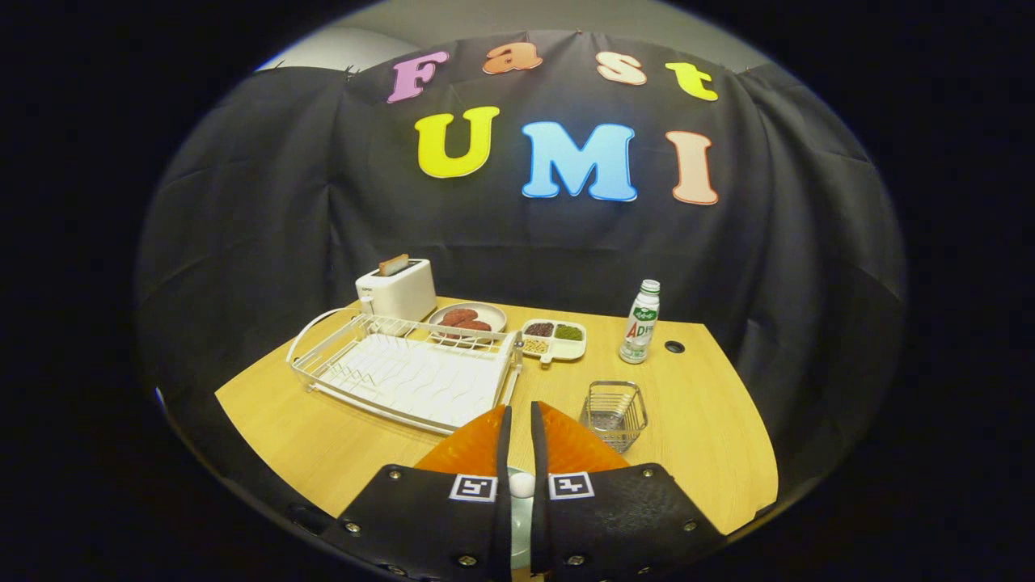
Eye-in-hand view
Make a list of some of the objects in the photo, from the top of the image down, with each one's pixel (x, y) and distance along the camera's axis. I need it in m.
- colorful foam letter: [606, 149], 0.632 m
- colorful foam letter: [433, 159], 0.722 m
- colorful foam letter: [694, 187], 0.618 m
- white toaster: [408, 293], 0.600 m
- white bottle: [644, 312], 0.467 m
- white plate: [494, 317], 0.693 m
- divided food tray: [547, 348], 0.553 m
- white dish rack: [406, 372], 0.460 m
- metal wire basket: [614, 411], 0.350 m

